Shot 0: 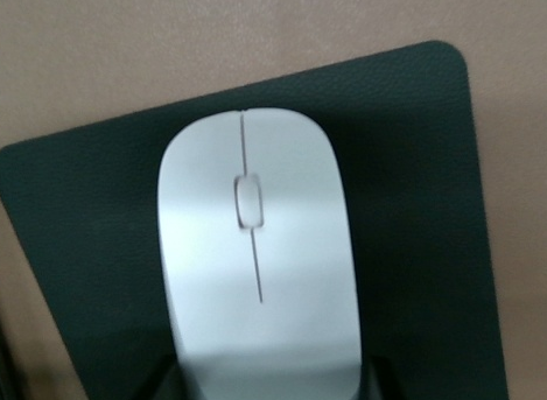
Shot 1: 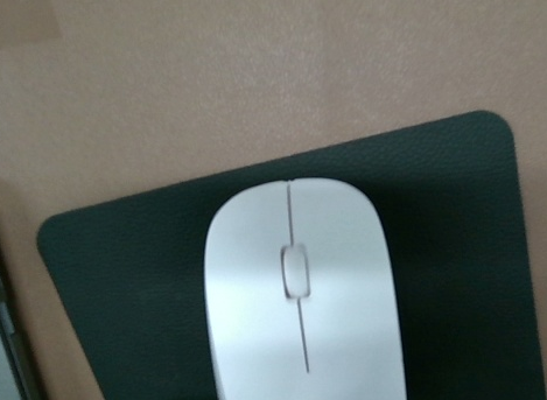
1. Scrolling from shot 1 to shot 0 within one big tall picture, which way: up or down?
Down
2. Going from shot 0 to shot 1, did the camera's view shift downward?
No
